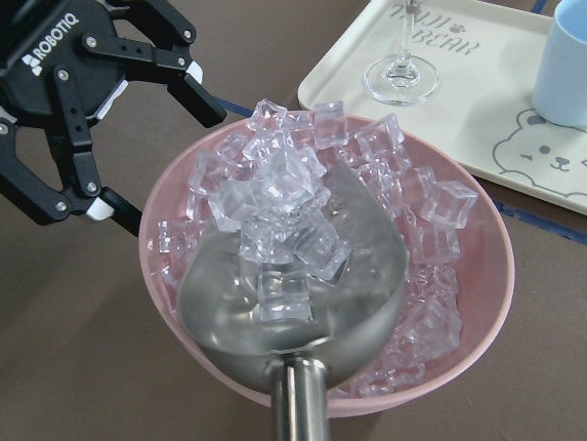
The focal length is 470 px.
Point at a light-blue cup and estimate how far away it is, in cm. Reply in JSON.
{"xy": [560, 87], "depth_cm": 38.4}
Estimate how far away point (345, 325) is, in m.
0.162
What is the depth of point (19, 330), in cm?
36.1
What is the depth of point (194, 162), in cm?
28.6
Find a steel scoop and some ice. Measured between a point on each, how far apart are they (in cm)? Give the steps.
Steel scoop: at (292, 359), depth ≈ 14.4 cm
Ice: at (449, 204), depth ≈ 27.9 cm
Offset in the image plane ≈ 11.7 cm
Depth offset = 27.9 - 14.4 = 13.5 cm
Total distance = √(offset in the image plane² + depth offset²) = √(11.7² + 13.5²) = 17.9 cm
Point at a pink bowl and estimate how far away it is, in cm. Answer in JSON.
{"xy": [486, 266], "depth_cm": 26.0}
